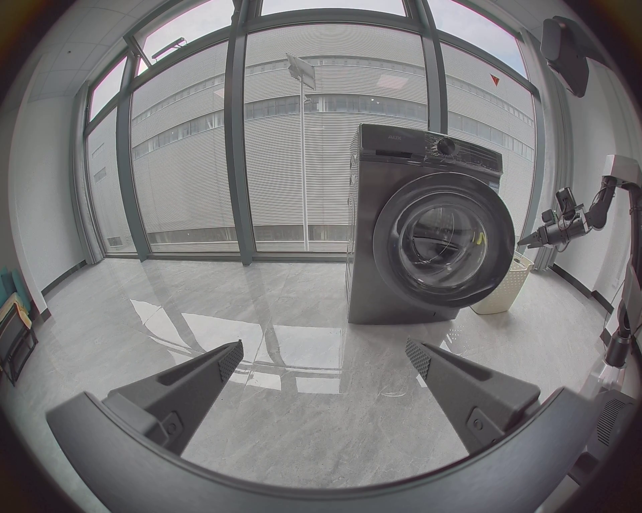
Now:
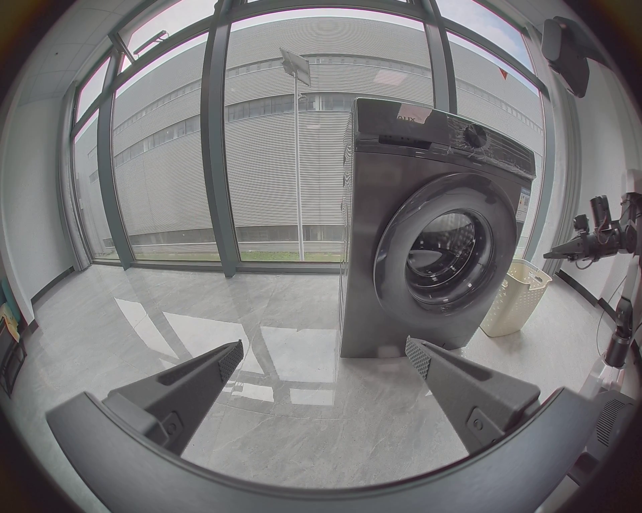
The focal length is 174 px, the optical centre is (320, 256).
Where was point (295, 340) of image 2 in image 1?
[308, 312]
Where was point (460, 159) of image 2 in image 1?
[434, 163]
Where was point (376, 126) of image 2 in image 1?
[374, 143]
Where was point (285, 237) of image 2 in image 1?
[295, 230]
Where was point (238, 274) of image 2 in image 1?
[255, 262]
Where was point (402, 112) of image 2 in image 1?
[392, 134]
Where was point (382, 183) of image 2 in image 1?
[377, 182]
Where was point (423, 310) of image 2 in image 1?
[412, 279]
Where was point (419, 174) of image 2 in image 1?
[403, 175]
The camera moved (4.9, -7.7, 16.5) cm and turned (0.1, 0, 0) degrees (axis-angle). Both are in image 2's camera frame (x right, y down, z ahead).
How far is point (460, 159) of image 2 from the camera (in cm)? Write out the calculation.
In image 1: (434, 163)
Lens distortion: too large to triangulate
Depth by eye ≈ 29.9 cm
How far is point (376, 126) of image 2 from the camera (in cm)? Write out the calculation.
In image 1: (374, 143)
Lens distortion: too large to triangulate
Depth by eye ≈ 29.0 cm
